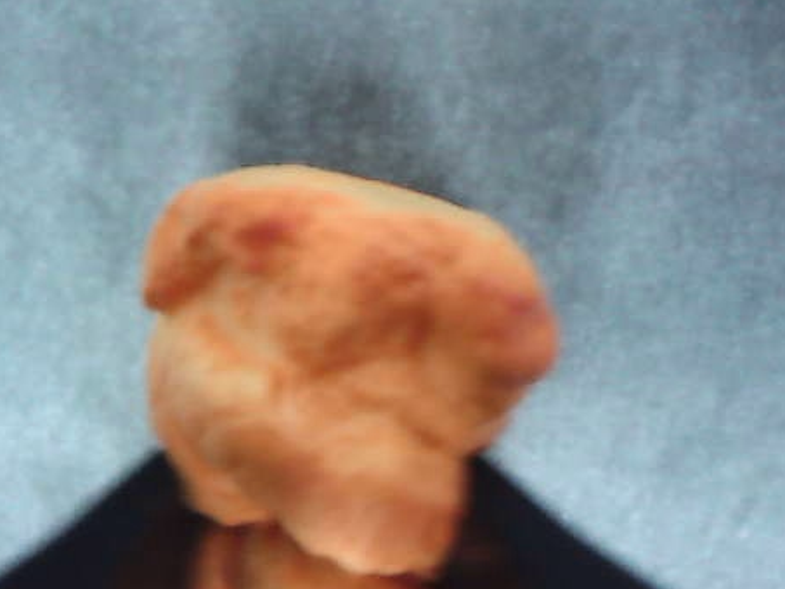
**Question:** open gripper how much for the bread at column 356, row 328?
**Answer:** roughly 4.7 cm

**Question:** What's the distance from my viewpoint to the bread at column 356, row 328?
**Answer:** Looks like 8.7 cm.

